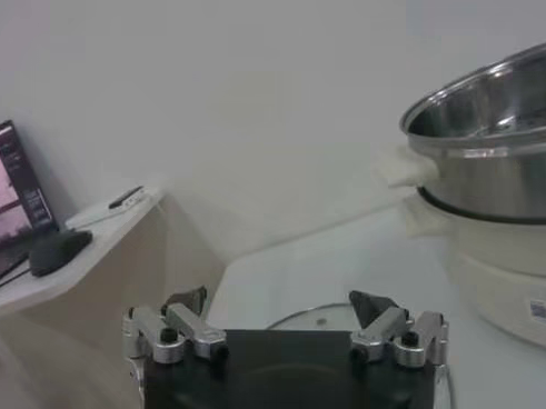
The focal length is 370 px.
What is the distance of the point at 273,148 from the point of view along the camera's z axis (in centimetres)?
70.8

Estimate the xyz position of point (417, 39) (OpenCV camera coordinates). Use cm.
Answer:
(23.9, -27.3, 60.9)

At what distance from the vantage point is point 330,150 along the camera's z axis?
0.70 meters

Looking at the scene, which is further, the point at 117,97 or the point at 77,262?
the point at 117,97

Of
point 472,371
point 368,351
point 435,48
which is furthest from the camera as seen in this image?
point 435,48

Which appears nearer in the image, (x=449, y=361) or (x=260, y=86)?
(x=449, y=361)

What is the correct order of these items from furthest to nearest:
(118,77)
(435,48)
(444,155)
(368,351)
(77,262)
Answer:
1. (118,77)
2. (435,48)
3. (77,262)
4. (444,155)
5. (368,351)

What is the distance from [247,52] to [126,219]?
1.192 ft

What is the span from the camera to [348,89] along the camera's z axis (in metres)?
0.65

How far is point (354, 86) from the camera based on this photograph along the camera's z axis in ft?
2.13

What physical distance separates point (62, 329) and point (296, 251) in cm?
69.6

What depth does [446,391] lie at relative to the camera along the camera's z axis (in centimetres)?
35.4

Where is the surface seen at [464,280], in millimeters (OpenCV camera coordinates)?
(206, 82, 397)

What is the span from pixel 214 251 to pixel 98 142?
0.33 meters

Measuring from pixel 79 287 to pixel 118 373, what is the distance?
286 mm

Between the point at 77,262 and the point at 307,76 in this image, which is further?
the point at 307,76

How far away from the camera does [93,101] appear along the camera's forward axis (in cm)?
71.4

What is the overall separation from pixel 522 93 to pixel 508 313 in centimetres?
26.4

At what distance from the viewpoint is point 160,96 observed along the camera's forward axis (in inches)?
27.36

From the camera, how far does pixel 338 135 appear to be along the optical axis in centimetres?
68.4

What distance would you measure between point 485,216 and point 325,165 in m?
0.42

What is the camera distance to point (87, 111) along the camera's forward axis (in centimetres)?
72.4

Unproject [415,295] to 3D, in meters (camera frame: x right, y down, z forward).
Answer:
(0.187, 0.119, 0.483)
